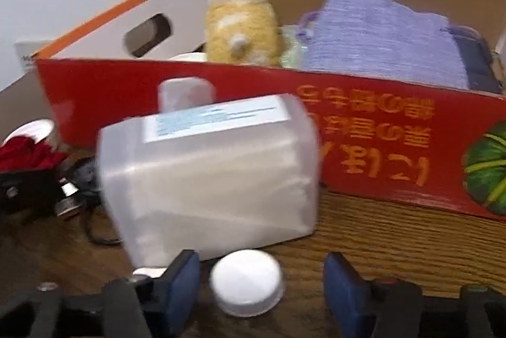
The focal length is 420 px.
Plotting raw top-origin pixel (x, y) centers on a standard y-up chart, which point sits nearer the chart's bottom, the small white round cap at x=246, y=283 or the translucent plastic bottle at x=206, y=179?
the translucent plastic bottle
Suppose a haze effect is added that grows stronger toward the top of the picture; which of the small white round cap at x=246, y=283 or the translucent plastic bottle at x=206, y=179 looks hazier?
the translucent plastic bottle
